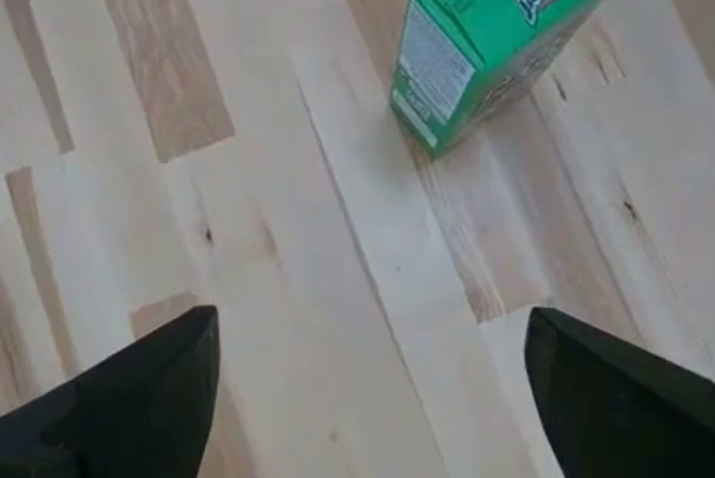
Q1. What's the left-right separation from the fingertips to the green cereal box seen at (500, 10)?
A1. About 54 millimetres right.

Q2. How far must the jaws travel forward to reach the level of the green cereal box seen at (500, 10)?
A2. Close to 133 millimetres.

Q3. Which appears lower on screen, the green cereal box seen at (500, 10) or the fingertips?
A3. In the photo, the fingertips appear lower than the green cereal box seen at (500, 10).

